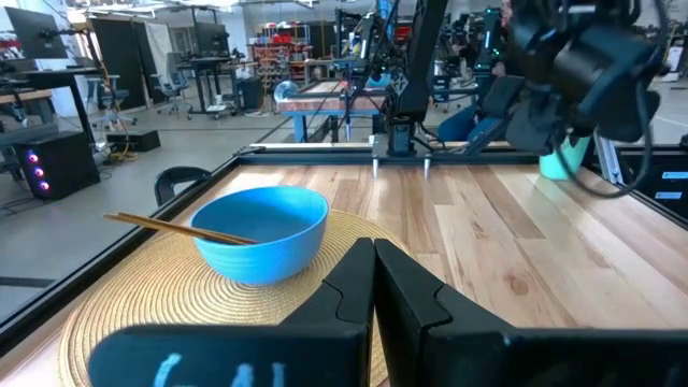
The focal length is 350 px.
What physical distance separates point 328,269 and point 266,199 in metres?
0.131

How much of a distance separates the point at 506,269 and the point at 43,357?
0.476 m

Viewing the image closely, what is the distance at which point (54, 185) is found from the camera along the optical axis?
3.210m

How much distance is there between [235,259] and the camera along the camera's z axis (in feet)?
1.123

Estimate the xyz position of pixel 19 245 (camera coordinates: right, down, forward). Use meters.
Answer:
(-2.317, 0.345, 2.446)

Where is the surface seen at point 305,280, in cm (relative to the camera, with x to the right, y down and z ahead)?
(-4.7, 9.5, 40.1)

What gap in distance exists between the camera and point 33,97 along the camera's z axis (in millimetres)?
3371

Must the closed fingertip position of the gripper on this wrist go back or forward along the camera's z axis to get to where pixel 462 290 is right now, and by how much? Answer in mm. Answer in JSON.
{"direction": "forward", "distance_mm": 269}

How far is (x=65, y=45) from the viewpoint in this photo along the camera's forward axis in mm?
3652

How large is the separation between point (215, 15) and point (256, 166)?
501.3 centimetres

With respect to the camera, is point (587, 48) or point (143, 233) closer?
point (587, 48)

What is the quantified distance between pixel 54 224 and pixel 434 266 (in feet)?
11.093

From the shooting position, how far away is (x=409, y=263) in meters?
0.085

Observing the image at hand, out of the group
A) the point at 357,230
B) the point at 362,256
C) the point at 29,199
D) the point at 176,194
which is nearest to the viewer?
the point at 362,256

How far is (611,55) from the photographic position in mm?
298

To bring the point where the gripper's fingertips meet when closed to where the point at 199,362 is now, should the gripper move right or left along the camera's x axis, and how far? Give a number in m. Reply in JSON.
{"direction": "left", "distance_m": 0.025}

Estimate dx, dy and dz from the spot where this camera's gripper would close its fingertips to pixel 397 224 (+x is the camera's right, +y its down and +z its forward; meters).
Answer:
(0.066, 0.022, 0.418)

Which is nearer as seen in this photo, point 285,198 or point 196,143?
point 285,198

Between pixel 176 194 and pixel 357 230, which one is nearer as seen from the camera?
pixel 357 230

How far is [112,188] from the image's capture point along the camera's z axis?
11.215 ft

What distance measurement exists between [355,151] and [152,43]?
5.095m

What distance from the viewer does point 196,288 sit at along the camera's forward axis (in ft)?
1.286

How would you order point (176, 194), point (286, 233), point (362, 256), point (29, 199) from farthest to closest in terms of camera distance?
point (29, 199) → point (176, 194) → point (286, 233) → point (362, 256)

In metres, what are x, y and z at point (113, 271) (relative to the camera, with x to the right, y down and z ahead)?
(-0.289, 0.092, 0.428)

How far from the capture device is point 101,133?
452.0 cm

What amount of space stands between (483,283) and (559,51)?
0.815 feet

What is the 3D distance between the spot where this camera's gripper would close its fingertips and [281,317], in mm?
267
